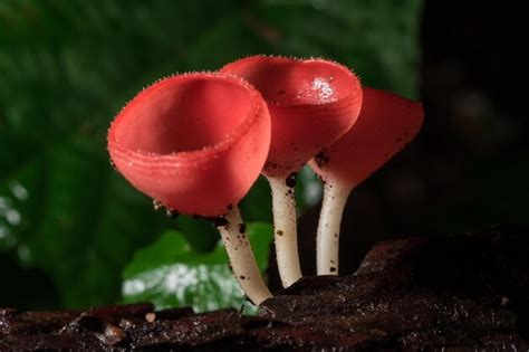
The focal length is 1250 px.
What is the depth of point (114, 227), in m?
0.26
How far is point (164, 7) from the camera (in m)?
0.28
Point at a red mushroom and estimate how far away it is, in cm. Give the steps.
Location: (198, 155)
Edges: (160, 82), (269, 296)
Apparent size = √((269 − 160)² + (296 − 82)²) = 240 px
Real size ≈ 3.3 cm
Distance from the camera = focal length × real size / apparent size = 1250 × 3.3 / 240 = 17.2 cm
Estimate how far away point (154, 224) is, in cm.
25.9
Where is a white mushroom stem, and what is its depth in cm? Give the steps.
Location: (285, 228)
Edges: (281, 177), (289, 285)
Apparent size = √((289 − 281)² + (285 − 177)²) = 108 px
Real size ≈ 1.7 cm
Distance from the camera = focal length × real size / apparent size = 1250 × 1.7 / 108 = 19.7 cm
